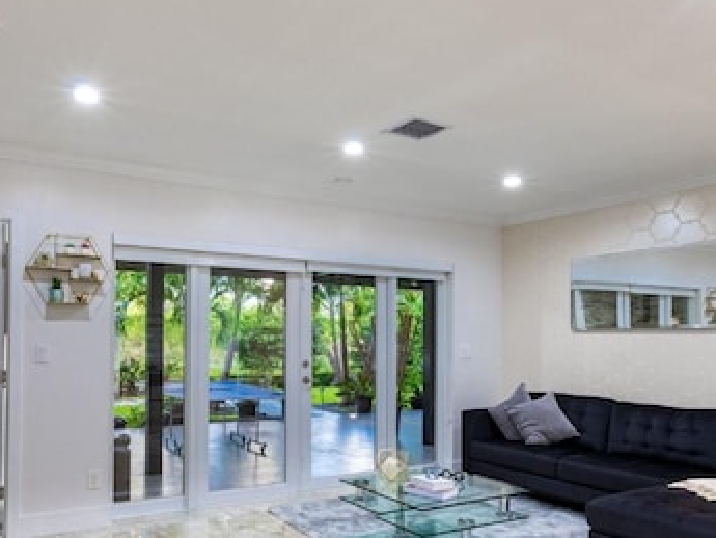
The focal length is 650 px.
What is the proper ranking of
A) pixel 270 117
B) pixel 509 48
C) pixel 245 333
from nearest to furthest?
pixel 509 48 < pixel 270 117 < pixel 245 333

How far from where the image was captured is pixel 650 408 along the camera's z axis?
15.5 feet

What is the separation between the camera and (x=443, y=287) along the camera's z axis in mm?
5904

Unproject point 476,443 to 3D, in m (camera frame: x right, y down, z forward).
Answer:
(0.94, 1.41, 5.19)

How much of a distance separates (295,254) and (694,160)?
2.73 metres

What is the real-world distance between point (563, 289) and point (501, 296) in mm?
677

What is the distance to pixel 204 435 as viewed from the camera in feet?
14.9

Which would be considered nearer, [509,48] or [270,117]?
[509,48]

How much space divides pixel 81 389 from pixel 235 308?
127 cm

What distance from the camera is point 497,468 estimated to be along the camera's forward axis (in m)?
4.97

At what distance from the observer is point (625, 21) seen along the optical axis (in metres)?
2.55

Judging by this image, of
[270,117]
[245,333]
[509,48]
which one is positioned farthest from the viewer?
[245,333]

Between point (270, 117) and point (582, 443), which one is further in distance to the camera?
point (582, 443)

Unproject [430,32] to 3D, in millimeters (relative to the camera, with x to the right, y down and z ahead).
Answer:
(266, -890, 2588)

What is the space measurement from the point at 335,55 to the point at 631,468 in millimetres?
3163

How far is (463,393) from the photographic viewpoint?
585cm

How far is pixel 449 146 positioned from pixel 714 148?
62.0 inches

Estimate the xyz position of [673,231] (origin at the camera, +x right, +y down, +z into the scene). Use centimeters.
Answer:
(226, -25, 493)

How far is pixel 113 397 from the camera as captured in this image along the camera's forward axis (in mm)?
4111

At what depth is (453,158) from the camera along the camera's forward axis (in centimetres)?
429

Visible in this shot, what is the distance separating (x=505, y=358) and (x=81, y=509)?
12.9 ft

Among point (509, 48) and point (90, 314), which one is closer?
point (509, 48)

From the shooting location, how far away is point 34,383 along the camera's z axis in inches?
150
